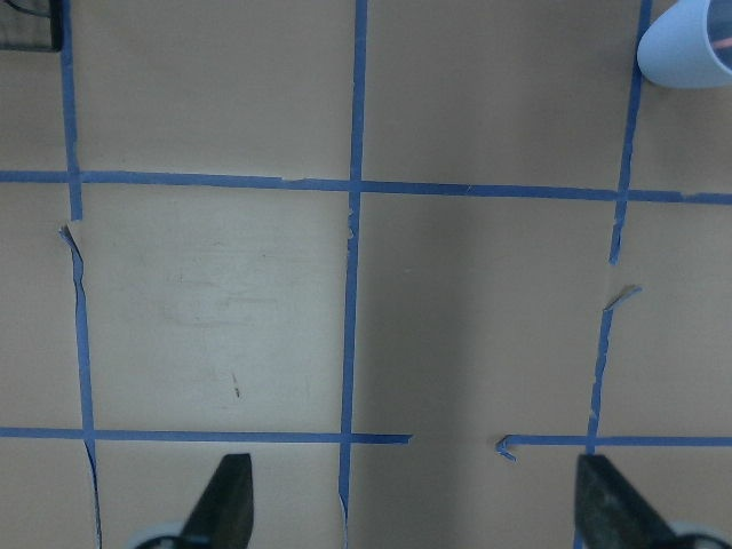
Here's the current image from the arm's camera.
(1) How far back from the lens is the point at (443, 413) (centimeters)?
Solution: 51.0 centimeters.
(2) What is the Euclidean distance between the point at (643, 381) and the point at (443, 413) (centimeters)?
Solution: 19.7 centimeters.
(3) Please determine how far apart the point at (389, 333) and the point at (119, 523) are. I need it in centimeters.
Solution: 32.5 centimeters.
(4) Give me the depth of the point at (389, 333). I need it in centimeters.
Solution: 49.2 centimeters.
